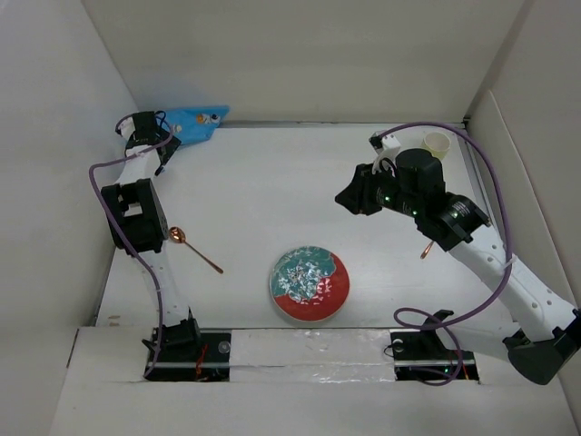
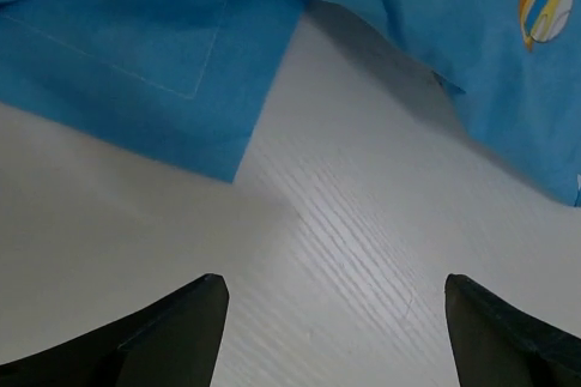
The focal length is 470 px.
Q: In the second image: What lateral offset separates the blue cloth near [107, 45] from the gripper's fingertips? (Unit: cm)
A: Should be 8.6cm to the left.
